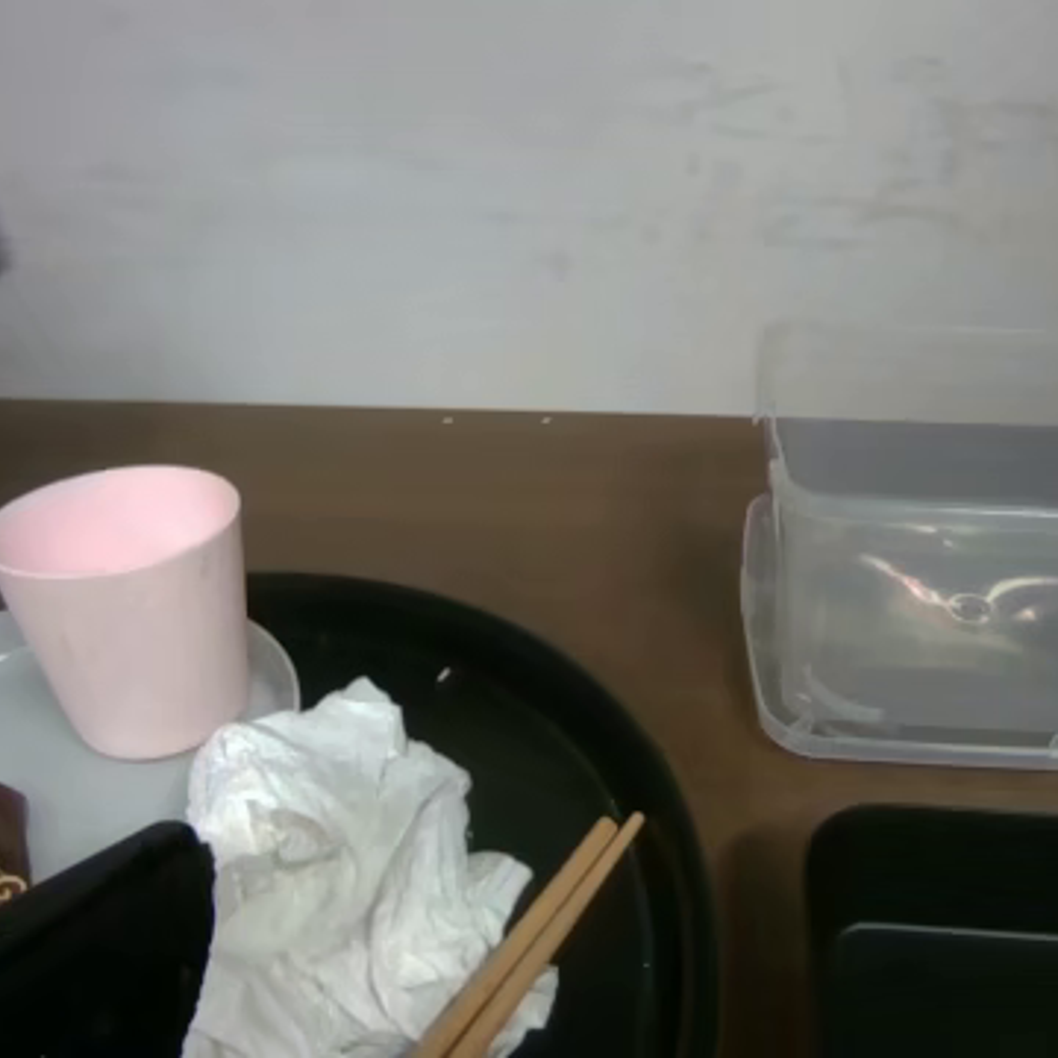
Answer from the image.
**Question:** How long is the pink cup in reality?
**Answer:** Approximately 3.9 in.

